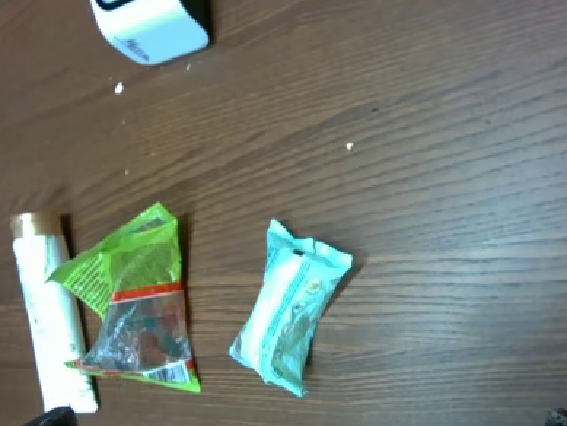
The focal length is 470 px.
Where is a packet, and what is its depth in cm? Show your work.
Position in the image: (306, 267)
Endpoints: (262, 378), (312, 240)
Apparent size = √((312 − 262)² + (378 − 240)²) = 147 px
Real size ≈ 11.3 cm
Depth = focal length × real size / apparent size = 470 × 11.3 / 147 = 36.1 cm
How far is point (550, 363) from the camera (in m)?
0.31
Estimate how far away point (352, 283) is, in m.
0.38
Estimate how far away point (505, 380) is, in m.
0.33
